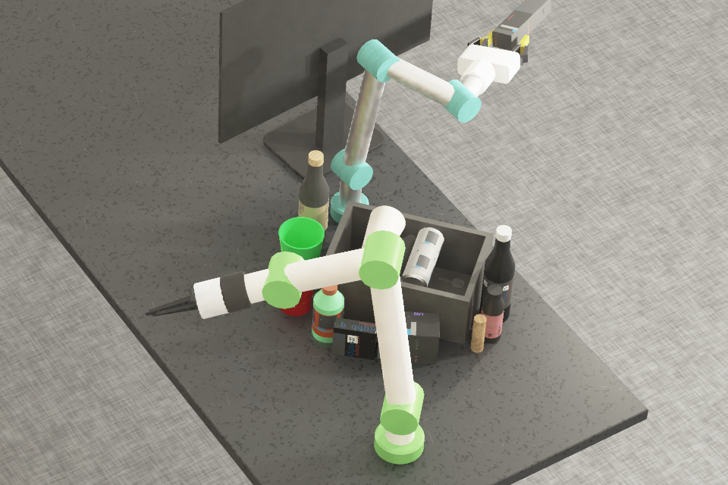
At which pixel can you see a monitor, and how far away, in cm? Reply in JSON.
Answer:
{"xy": [304, 67], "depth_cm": 548.8}

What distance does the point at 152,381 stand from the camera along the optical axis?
20.766ft

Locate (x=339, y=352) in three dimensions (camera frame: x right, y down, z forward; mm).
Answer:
(-48, 216, 5250)

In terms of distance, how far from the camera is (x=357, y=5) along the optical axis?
5483 millimetres

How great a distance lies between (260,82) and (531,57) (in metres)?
1.934

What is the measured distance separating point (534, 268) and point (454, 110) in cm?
143.8

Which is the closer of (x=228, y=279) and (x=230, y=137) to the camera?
(x=228, y=279)

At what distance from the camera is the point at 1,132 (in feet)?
18.585

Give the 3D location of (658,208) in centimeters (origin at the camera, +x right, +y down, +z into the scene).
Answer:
(74.9, -8.8, 683.5)

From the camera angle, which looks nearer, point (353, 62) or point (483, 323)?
point (483, 323)

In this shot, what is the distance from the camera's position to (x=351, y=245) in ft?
17.921

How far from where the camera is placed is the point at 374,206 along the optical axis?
212.03 inches

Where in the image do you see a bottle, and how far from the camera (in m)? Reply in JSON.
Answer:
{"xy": [315, 192], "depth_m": 5.359}

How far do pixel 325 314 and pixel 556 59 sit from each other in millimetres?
2189

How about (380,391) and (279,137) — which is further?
(279,137)

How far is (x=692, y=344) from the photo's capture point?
21.323 feet

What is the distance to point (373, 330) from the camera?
5202mm

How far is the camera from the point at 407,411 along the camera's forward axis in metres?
4.964

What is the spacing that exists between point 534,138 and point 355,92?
1.617ft
